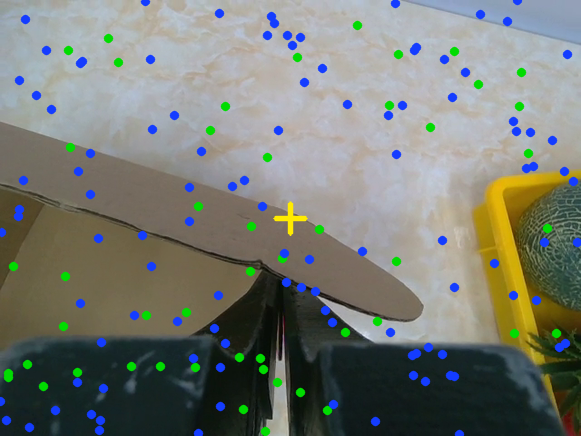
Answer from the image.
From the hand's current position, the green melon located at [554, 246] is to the right.
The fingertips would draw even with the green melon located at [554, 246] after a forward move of 3.6 in.
